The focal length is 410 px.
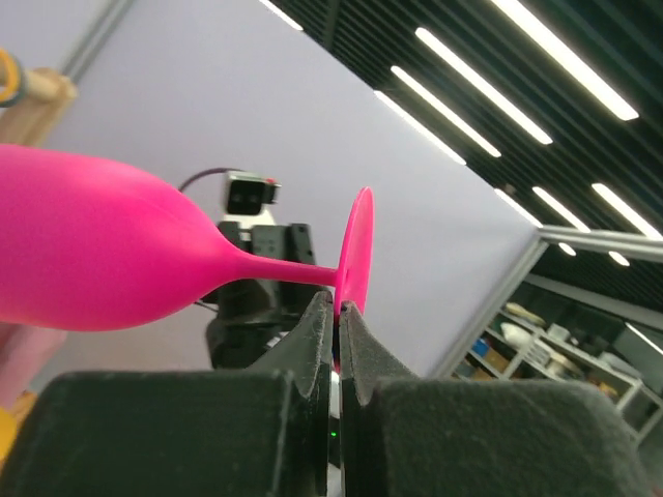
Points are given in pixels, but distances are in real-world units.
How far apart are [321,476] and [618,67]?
99.27 inches

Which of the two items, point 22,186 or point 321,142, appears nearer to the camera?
point 22,186

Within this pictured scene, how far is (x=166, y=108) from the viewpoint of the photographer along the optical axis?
0.820m

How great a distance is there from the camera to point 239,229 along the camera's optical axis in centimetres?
40.1

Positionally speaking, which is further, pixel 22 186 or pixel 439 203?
pixel 439 203

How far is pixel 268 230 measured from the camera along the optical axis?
1.392ft

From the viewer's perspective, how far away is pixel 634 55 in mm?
1851

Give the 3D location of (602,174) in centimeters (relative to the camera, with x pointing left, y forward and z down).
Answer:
(-186.3, 281.8, -54.8)

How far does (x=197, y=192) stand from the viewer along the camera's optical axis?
84.8cm

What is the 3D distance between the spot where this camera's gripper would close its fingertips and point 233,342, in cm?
35.3

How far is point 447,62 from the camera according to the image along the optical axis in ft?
9.302

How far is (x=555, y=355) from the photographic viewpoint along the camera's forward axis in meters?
4.839

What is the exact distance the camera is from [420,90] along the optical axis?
3368 mm

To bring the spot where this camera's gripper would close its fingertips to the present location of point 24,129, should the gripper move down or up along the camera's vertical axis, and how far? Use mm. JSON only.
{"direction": "up", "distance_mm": 165}

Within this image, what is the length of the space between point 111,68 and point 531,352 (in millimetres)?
5423

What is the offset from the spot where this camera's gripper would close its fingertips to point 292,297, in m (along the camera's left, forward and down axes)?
(0.045, 0.264, 0.028)

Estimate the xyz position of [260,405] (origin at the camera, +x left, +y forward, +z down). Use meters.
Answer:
(0.006, 0.033, 0.012)

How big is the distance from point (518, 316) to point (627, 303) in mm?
1380

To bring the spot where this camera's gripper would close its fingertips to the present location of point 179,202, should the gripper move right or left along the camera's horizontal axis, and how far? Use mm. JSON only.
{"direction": "left", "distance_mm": 50}

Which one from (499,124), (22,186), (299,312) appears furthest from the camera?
(499,124)

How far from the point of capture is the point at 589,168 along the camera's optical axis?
285.7cm

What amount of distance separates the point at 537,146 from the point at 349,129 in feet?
8.928

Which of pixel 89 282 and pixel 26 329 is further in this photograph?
pixel 26 329

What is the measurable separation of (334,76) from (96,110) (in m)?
0.487

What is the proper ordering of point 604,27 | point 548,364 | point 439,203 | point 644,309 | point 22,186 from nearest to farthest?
point 22,186 → point 439,203 → point 604,27 → point 644,309 → point 548,364

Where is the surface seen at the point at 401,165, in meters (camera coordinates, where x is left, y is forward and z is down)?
(-0.140, 0.894, -0.192)
